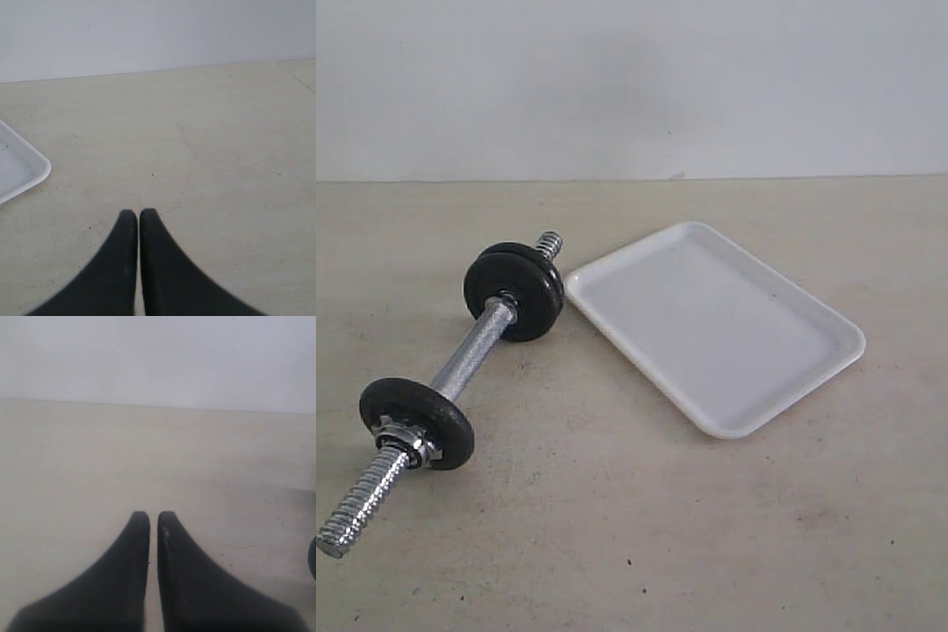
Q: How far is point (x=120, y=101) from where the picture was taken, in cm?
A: about 58.0 cm
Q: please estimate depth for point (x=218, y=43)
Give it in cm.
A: about 67.2 cm
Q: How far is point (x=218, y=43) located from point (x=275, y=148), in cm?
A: about 30.7 cm
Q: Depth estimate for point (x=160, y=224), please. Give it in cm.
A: about 10.0 cm
